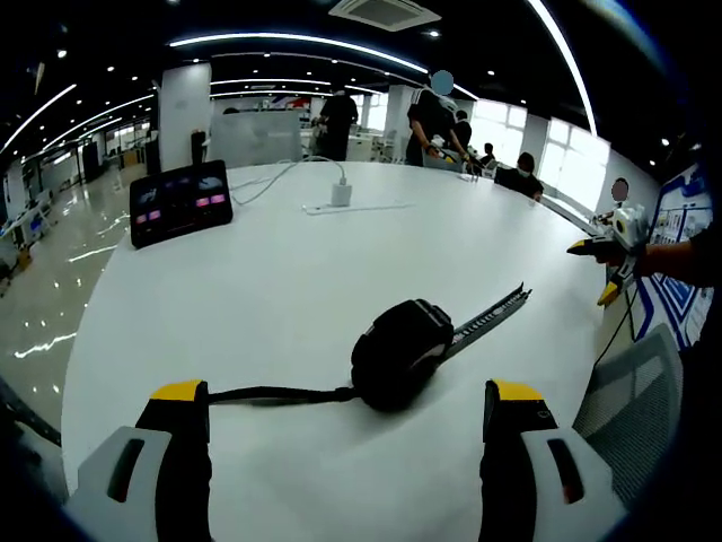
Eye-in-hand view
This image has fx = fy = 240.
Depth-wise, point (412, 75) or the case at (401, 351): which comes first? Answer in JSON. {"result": "case at (401, 351)"}
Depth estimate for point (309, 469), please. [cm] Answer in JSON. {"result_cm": 13.6}
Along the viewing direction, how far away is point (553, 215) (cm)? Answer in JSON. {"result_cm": 118.0}
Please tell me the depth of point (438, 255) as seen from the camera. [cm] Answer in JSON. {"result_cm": 43.1}
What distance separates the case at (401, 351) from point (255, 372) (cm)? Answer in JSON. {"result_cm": 14.2}
